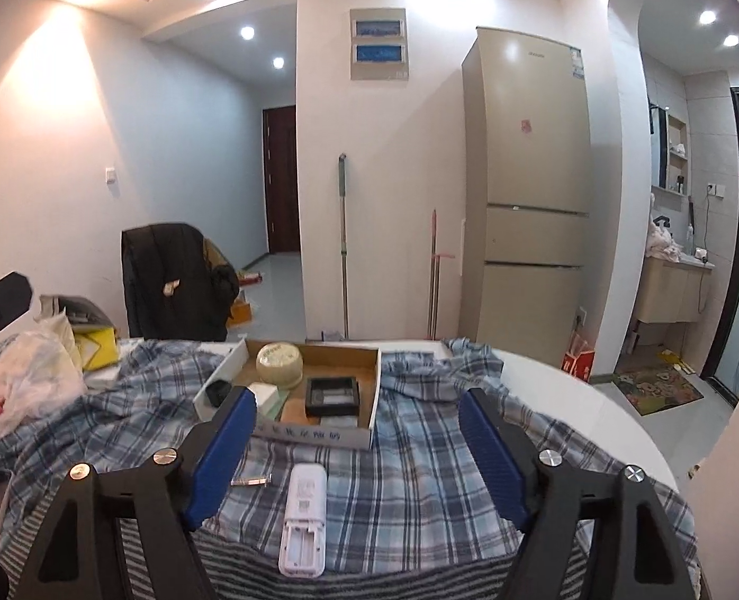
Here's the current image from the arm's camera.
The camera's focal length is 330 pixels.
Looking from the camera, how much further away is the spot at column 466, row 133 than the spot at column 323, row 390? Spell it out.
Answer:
one hundred nine centimetres
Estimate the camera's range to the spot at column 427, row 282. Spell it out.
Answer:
one hundred eighty-six centimetres
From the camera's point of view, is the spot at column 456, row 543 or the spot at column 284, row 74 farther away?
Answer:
the spot at column 284, row 74
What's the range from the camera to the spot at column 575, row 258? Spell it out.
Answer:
one hundred twenty-eight centimetres
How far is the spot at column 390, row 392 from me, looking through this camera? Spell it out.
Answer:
forty-eight centimetres
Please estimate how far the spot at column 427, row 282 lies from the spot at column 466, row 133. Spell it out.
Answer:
eighty-seven centimetres
